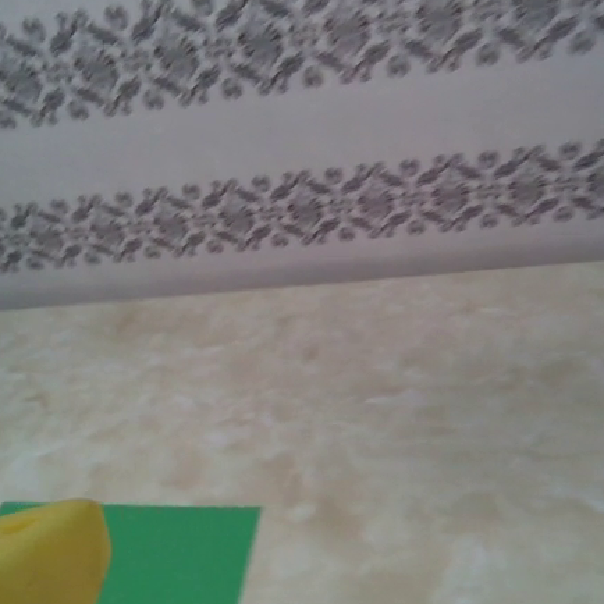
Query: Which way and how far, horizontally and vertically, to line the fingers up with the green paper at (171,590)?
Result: left by 4.5 inches, down by 7.9 inches
